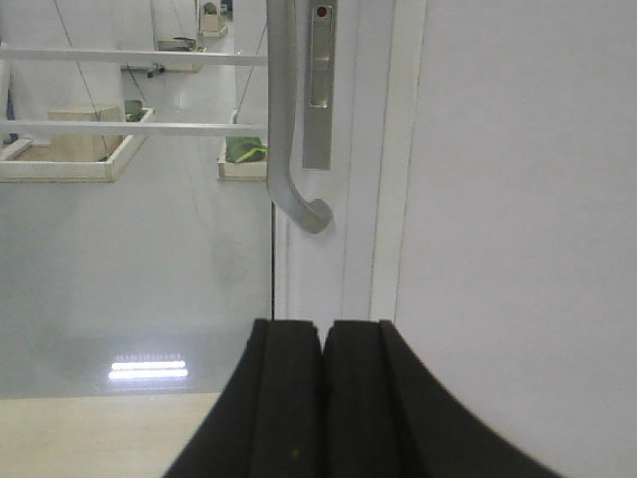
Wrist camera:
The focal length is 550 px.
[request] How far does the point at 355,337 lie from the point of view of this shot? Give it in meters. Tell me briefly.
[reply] That's 0.106m.
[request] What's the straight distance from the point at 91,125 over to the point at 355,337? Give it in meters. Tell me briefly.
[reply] Around 0.464m.
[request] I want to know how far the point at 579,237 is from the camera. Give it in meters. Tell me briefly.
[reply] The depth is 0.603m.
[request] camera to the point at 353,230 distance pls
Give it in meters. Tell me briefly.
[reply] The point at 353,230 sits about 0.566m away.
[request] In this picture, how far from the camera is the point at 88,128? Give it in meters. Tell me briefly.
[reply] 0.502m from the camera.
